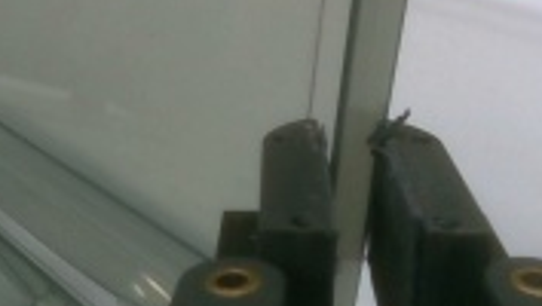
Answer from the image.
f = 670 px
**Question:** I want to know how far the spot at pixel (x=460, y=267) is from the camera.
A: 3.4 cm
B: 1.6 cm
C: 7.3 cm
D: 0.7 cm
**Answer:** C

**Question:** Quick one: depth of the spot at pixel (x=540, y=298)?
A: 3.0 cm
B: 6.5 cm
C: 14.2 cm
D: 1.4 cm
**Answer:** B

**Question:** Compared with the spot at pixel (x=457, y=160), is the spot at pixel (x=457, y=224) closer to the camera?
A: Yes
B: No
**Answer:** A

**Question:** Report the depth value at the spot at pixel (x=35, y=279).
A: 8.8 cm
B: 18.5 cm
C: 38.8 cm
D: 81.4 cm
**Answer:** B

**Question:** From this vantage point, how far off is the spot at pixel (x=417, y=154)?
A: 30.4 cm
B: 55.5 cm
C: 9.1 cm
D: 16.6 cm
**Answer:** C

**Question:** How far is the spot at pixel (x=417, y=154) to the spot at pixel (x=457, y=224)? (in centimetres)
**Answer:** 1.9 cm.

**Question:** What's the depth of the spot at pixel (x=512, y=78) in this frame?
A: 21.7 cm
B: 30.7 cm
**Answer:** A

